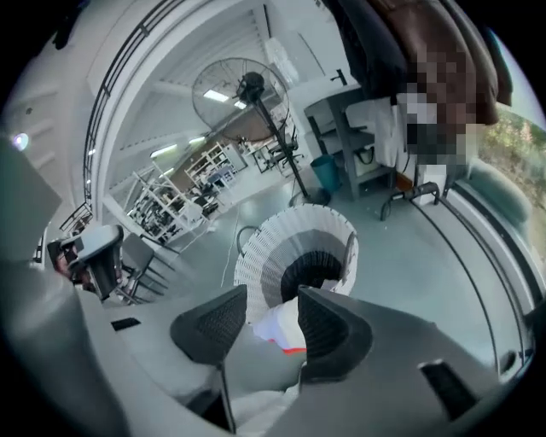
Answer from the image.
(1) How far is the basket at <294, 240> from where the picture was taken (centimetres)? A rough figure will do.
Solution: ~59 cm
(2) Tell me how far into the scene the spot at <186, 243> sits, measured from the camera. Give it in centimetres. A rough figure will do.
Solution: ~211 cm
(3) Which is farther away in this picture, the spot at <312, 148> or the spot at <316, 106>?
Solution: the spot at <312, 148>
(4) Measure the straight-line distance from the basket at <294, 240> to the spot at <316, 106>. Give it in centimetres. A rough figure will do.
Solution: ~88 cm
